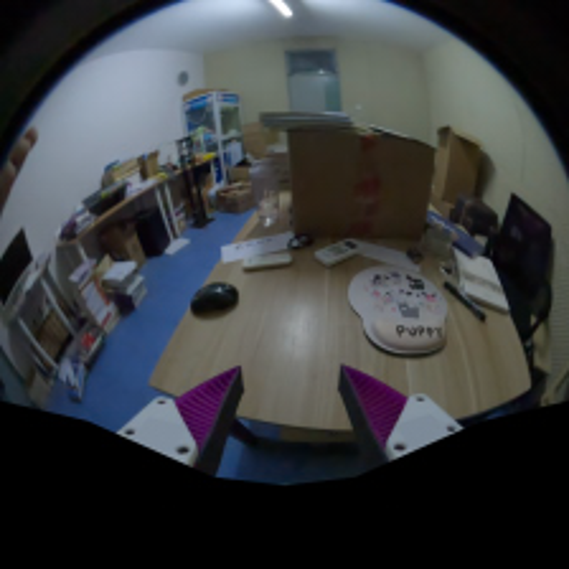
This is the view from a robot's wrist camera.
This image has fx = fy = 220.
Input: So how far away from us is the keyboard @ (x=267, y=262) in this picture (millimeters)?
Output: Approximately 535 millimeters.
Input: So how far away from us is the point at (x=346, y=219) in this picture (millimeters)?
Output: Approximately 593 millimeters.
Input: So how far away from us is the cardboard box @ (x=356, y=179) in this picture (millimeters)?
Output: Approximately 510 millimeters.
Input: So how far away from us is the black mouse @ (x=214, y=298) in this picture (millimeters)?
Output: Approximately 434 millimeters.
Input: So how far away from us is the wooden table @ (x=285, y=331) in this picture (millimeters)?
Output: Approximately 390 millimeters.
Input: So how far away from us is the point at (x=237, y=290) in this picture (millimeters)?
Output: Approximately 466 millimeters.
